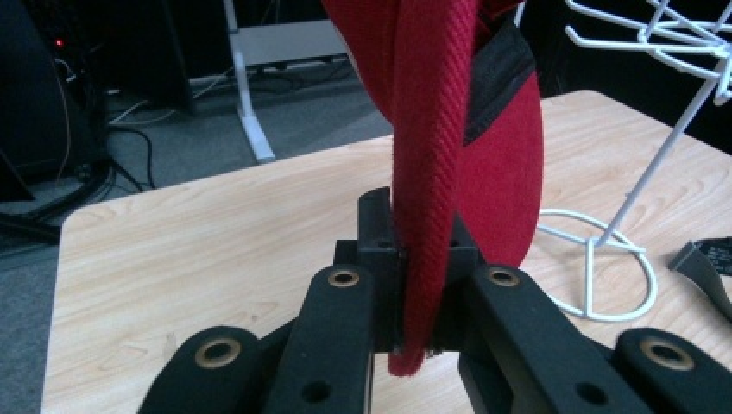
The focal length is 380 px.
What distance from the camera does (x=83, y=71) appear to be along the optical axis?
1.424 m

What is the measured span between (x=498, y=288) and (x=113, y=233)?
0.393 metres

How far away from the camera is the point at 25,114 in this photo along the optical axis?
112.6 centimetres

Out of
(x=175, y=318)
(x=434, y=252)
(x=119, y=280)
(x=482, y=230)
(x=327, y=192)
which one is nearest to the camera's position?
(x=434, y=252)

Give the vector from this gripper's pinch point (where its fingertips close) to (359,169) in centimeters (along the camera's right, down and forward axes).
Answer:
(-1.7, -5.3, 34.1)

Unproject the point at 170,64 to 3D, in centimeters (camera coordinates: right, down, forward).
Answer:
(-71.8, -52.4, 136.4)

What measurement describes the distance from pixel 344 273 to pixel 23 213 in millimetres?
1523

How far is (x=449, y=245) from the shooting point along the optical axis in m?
0.084

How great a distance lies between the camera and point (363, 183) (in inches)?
17.16

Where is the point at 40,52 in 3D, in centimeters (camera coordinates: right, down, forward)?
(-92.8, -44.2, 106.1)

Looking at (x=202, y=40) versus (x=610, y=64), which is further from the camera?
(x=202, y=40)

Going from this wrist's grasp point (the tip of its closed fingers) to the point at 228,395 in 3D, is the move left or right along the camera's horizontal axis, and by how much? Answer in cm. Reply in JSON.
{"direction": "left", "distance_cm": 2.8}

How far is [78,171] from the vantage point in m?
1.310

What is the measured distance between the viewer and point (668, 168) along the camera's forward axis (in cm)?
49.0

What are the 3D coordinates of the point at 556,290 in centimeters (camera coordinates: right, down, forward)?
(17.0, 7.4, 33.4)

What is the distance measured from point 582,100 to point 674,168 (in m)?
0.190

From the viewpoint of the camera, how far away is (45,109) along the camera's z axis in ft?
3.752

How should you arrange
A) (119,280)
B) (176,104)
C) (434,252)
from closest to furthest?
(434,252) < (119,280) < (176,104)

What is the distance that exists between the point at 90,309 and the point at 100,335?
1.16 inches

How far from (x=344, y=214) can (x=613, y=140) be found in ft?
1.370

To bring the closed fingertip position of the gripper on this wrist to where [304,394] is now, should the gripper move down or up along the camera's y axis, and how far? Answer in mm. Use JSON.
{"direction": "down", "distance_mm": 18}

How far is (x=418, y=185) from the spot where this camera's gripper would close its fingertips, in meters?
0.038

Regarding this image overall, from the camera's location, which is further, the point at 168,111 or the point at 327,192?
the point at 168,111

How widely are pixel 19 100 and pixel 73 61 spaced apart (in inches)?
14.98

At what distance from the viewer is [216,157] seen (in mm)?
1472

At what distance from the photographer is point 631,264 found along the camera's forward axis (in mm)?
362

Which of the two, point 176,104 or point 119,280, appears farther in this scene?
point 176,104
